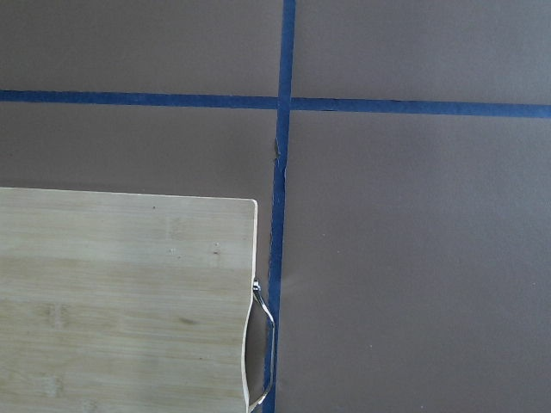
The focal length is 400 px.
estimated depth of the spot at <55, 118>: 34.0 cm
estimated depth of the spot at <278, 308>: 32.8 cm
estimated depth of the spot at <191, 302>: 31.8 cm
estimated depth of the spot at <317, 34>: 32.6 cm
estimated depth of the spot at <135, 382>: 32.0 cm
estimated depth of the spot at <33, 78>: 34.2 cm
